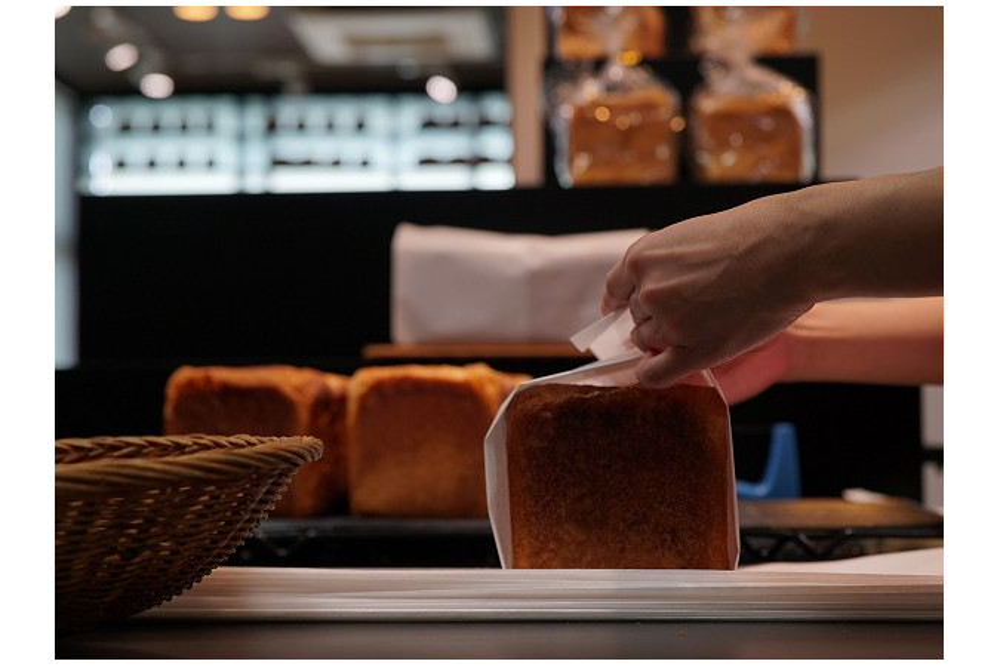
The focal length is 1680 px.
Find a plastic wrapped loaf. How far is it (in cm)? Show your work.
Pixel: (618, 129)
Edge pixels: (556, 140), (683, 119)
Apparent size = √((683 − 556)² + (140 − 119)²) = 129 px
True size ≈ 14.1 cm
Depth = focal length × true size / apparent size = 1680 × 14.1 / 129 = 183.6 cm
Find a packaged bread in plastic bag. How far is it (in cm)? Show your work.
Pixel: (612, 473)
Edge pixels: (488, 461), (734, 482)
Apparent size = √((734 − 488)² + (482 − 461)²) = 247 px
True size ≈ 14.9 cm
Depth = focal length × true size / apparent size = 1680 × 14.9 / 247 = 101.3 cm
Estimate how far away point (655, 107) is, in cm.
181.9
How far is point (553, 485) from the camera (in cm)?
101.6
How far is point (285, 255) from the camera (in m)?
1.876
